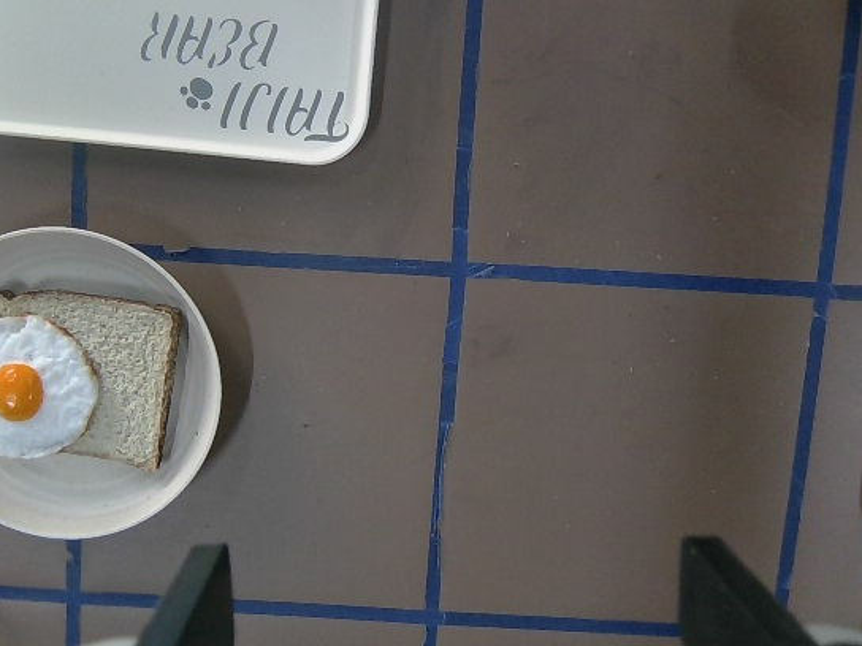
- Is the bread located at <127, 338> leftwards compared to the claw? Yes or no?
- Yes.
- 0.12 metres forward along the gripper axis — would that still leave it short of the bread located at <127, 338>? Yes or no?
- Yes.
